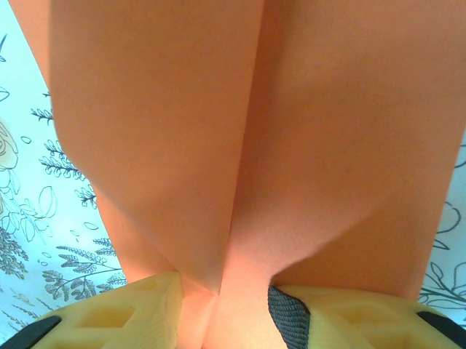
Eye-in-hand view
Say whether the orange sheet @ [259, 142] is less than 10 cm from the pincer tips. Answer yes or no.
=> Yes.
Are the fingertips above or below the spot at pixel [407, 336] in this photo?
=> Above.
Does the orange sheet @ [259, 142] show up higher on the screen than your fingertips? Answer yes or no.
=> Yes.
